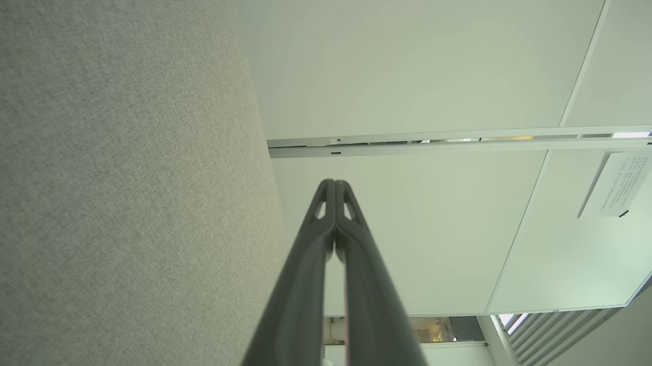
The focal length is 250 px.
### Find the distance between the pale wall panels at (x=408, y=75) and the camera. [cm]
About 71.2 centimeters.

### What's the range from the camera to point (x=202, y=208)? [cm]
About 25.1 centimeters.

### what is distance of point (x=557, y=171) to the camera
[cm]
About 81.8 centimeters.

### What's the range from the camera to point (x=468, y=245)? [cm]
About 100.9 centimeters.

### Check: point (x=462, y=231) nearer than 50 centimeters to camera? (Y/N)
N.

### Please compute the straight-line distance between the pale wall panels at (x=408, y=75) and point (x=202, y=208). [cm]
About 66.7 centimeters.

